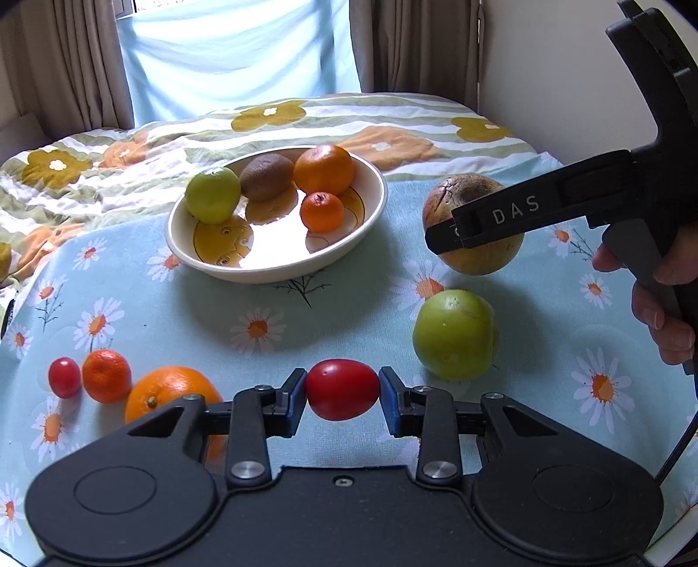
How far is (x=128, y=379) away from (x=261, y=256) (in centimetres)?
14.1

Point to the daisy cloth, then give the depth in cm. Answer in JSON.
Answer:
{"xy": [279, 305], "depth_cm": 23.1}

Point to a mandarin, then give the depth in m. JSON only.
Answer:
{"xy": [105, 374], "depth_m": 0.167}

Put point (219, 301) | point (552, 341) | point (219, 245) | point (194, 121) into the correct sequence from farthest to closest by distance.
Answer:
1. point (194, 121)
2. point (219, 245)
3. point (219, 301)
4. point (552, 341)

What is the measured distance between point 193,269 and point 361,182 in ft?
0.568

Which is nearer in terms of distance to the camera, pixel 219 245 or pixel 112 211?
pixel 219 245

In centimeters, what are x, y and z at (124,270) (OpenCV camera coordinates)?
(-21.7, -3.2, 26.8)

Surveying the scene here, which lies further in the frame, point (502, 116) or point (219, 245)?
point (502, 116)

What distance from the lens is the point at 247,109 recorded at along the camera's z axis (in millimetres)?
1006

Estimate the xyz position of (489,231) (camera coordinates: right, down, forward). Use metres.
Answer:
(0.061, -0.030, 0.125)

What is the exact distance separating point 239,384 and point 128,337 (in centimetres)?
11.1

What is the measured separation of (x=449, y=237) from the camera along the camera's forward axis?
0.585ft

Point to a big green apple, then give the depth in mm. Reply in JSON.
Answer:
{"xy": [453, 333], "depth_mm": 163}

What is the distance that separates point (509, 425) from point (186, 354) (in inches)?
7.99

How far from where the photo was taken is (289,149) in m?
0.321

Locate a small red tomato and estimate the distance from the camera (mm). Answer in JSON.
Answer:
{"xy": [343, 394], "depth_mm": 128}

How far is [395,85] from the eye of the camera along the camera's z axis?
3.901 ft

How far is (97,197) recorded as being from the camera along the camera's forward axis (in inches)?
29.67

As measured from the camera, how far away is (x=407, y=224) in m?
0.283

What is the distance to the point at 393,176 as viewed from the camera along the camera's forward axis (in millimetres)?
661

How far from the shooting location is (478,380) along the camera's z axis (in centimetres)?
18.7
